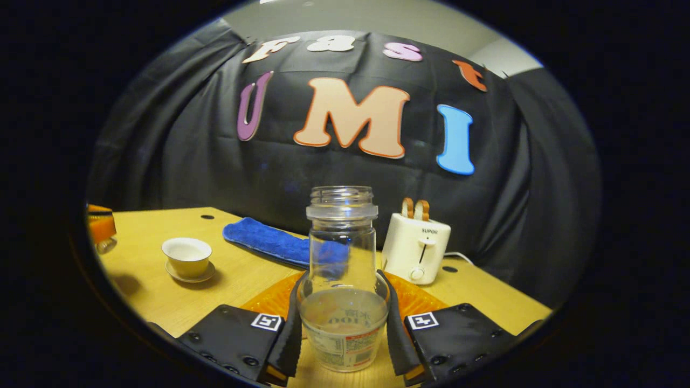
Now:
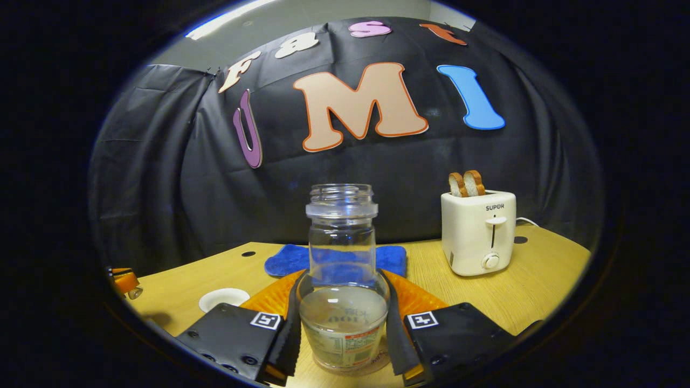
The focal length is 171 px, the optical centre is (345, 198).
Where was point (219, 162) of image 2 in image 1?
[212, 121]
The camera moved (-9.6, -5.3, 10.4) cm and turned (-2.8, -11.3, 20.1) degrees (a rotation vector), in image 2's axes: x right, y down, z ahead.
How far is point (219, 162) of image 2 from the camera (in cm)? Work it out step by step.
In image 1: (212, 121)
Lens distortion: too large to triangulate
Estimated depth ≈ 65.1 cm
